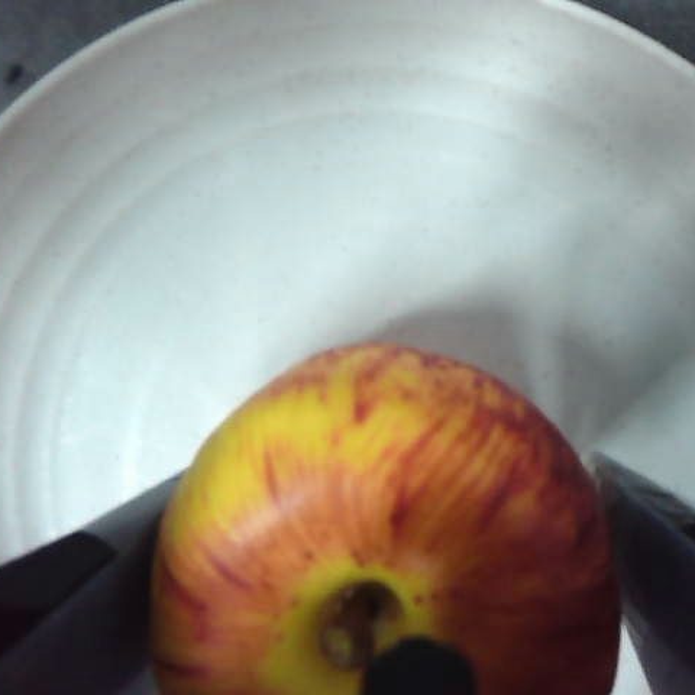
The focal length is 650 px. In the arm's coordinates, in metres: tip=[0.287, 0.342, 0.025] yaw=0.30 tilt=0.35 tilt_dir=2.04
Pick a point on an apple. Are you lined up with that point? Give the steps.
Apple: at (385, 498)
Spot straight below the gripper: (407, 471)
Gap right in the picture ≈ -0.001 m
Gap up in the picture ≈ 0.008 m, ignoring height (the point only appears below the landing spot because of the viewpoint)
Picture right, in the arm's axes = (cos(yaw), sin(yaw)) = (cos(0.30), sin(0.30)) = (0.955, 0.296)
Picture up, in the arm's axes = (-sin(yaw), cos(yaw)) = (-0.296, 0.955)
Move = gap right × picture right + gap up × picture up = -0.001 × (0.955, 0.296) + 0.008 × (-0.296, 0.955) = (-0.003, 0.007) m
Target = tip + move = (0.287, 0.342) + (-0.003, 0.007) = (0.284, 0.349) m
Distance to move = √((-0.003)² + 0.007²) = 0.008 m
Lined up (within 0.02 m)? 0.008 < 0.02, so yes
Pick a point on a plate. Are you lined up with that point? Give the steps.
Plate: at (246, 187)
Spot straight below the gripper: (407, 471)
Gap right in the picture ≈ -0.037 m
Gap up in the picture ≈ 0.060 m
Picture right, in the arm's axes = (cos(yaw), sin(yaw)) = (cos(0.30), sin(0.30)) = (0.955, 0.296)
Picture up, in the arm's axes = (-sin(yaw), cos(yaw)) = (-0.296, 0.955)
Move = gap right × picture right + gap up × picture up = -0.037 × (0.955, 0.296) + 0.060 × (-0.296, 0.955) = (-0.053, 0.046) m
Target = tip + move = (0.287, 0.342) + (-0.053, 0.046) = (0.234, 0.388) m
Distance to move = √((-0.053)² + 0.046²) = 0.070 m
Lined up (within 0.02 m)? 0.070 ≥ 0.02, so no
